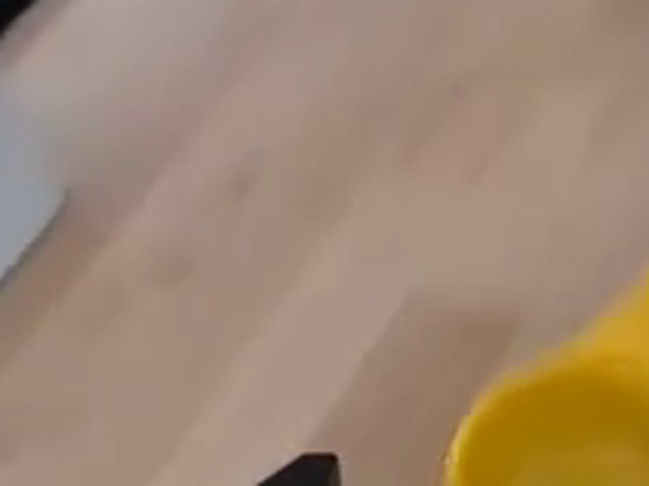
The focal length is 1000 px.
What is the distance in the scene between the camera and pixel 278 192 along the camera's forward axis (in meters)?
0.44

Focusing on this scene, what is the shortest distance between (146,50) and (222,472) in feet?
0.82

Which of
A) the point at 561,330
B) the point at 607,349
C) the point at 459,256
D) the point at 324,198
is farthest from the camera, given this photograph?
the point at 324,198

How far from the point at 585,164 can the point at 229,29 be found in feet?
0.68

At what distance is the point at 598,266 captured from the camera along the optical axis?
36.5cm

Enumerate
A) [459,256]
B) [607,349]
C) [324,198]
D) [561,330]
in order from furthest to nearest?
[324,198]
[459,256]
[561,330]
[607,349]

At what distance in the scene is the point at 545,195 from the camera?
1.290 ft

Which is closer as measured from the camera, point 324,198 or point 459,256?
point 459,256

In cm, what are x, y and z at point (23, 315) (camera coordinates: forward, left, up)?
(43.8, 12.5, -3.2)

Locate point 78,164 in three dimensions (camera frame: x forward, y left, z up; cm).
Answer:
(48.9, 11.3, 3.5)

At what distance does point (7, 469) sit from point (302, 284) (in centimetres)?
13.2

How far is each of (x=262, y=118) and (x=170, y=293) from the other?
99 mm

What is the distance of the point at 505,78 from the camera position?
1.446ft

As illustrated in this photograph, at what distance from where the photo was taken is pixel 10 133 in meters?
0.44

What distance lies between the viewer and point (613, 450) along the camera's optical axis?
281mm

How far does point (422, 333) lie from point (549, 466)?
0.316 ft

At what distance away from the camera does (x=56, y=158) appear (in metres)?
0.50

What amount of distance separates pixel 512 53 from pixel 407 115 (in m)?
0.06

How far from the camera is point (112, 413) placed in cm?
39.1

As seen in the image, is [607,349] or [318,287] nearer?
[607,349]

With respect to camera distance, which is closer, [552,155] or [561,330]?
[561,330]

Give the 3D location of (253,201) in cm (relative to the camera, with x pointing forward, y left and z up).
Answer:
(44.0, 2.9, 1.7)

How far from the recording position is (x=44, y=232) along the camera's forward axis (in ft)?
1.53
